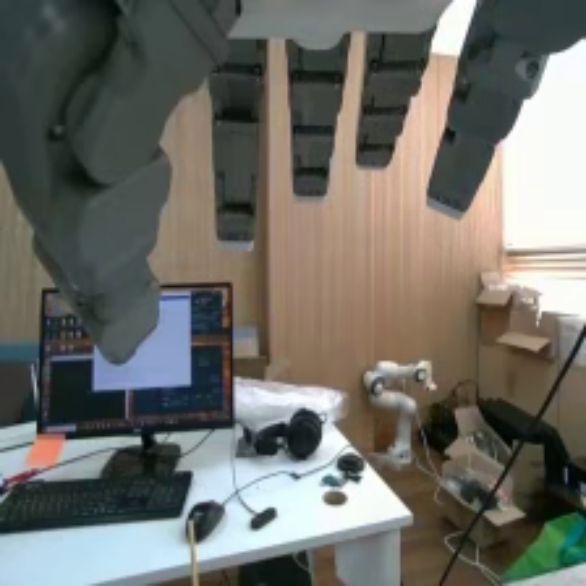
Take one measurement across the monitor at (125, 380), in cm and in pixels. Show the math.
Physical size ≈ 53.1 cm
Opposite edges: (40, 380), (231, 380)
Apparent size = 231 - 40 = 191 px
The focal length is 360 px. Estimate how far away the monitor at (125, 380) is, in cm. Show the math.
Distance = focal length * physical size / apparent size = 360 * 53.1 / 191 = 100.1 cm
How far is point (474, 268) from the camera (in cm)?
317.3
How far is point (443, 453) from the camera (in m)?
2.869
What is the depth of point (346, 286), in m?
2.773
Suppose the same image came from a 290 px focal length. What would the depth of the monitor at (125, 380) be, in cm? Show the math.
Distance = focal length * physical size / apparent size = 290 * 53.1 / 191 = 80.6 cm
